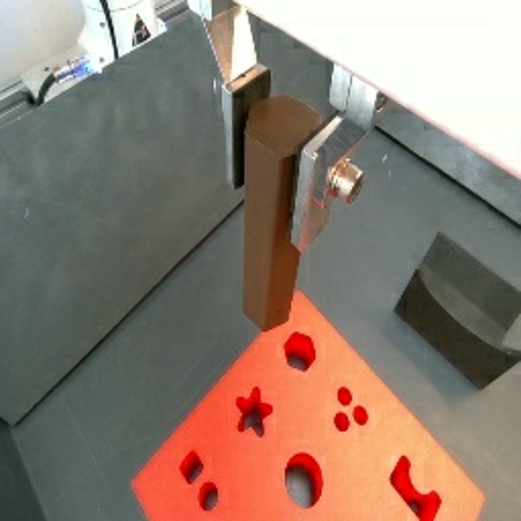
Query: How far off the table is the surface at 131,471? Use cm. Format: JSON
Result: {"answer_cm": 0.0}
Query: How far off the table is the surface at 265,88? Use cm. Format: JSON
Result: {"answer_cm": 29.1}
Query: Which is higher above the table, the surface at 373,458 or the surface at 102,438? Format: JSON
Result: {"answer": "surface at 373,458"}
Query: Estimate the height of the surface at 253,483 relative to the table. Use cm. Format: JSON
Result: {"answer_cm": 4.9}
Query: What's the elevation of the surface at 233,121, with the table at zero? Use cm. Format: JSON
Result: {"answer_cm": 28.8}
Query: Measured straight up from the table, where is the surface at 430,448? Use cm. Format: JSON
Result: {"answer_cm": 4.9}
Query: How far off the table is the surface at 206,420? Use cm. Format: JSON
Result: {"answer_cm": 4.9}
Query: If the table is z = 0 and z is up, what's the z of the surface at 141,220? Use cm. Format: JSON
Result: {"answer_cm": 5.7}
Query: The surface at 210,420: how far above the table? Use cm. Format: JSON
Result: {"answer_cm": 4.9}
